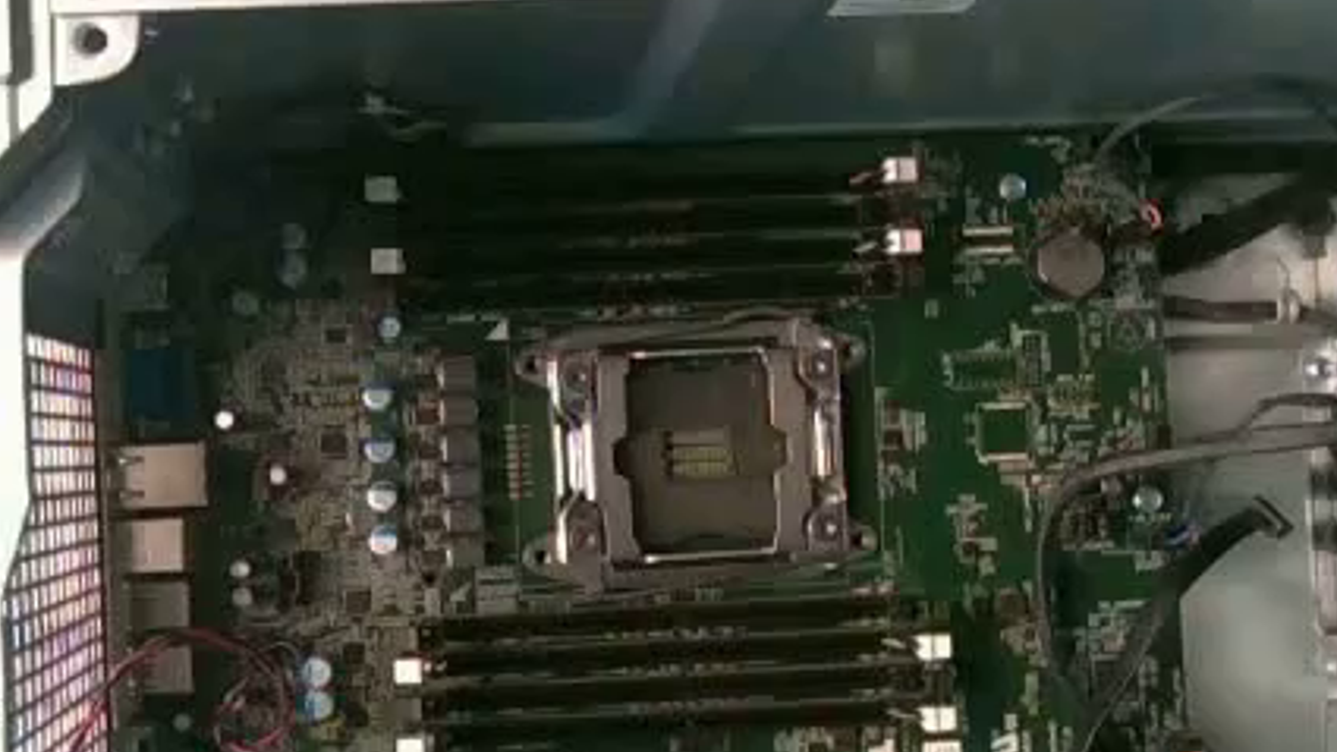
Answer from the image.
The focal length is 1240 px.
1. Is the CPU socket less than 50 mm wide from edge to edge? Reply YES or NO.
NO
2. the move from the CPU socket @ (696, 432) to the motherboard @ (633, 464) in camera left/right, up/down, forward/back?
18 mm left; 9 mm down; 1 mm back
